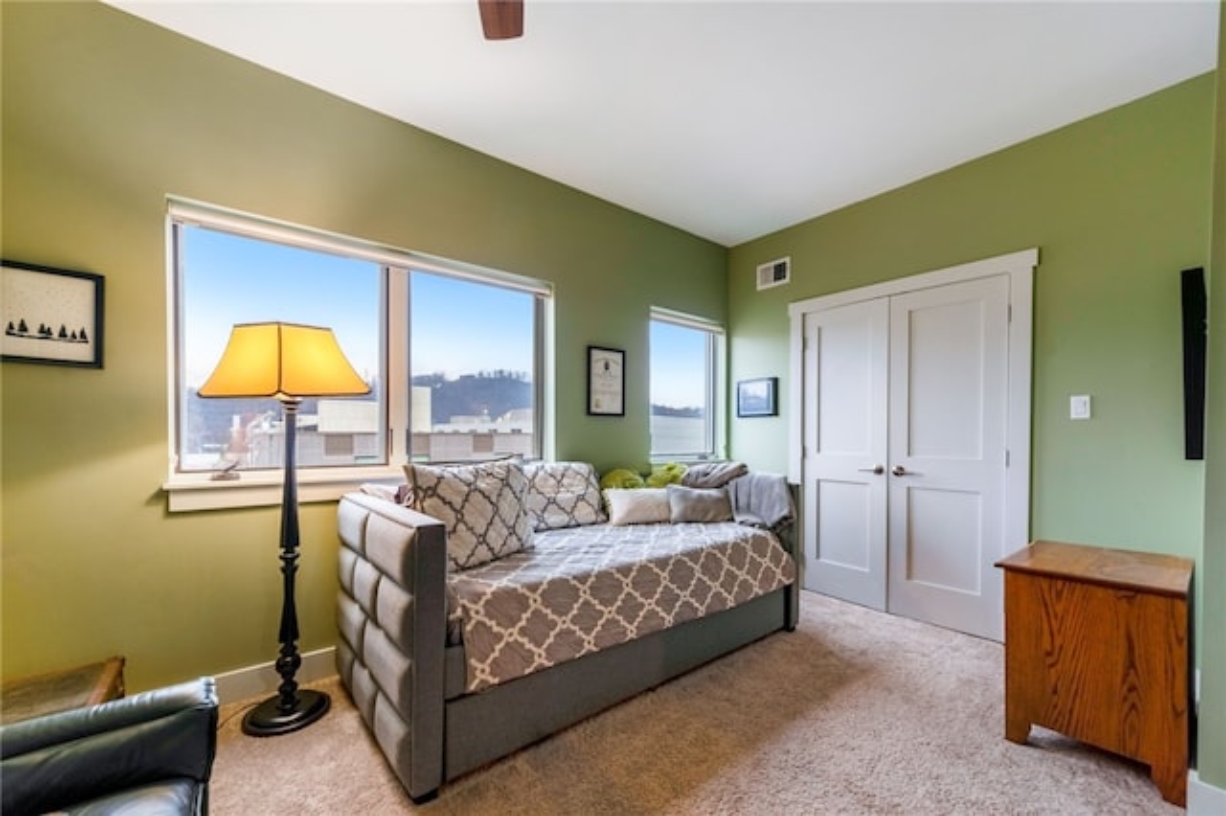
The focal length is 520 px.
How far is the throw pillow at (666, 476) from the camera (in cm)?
329.2
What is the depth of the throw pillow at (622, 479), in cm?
314.5
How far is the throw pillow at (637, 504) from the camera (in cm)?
291.2
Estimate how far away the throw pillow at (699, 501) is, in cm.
292.4
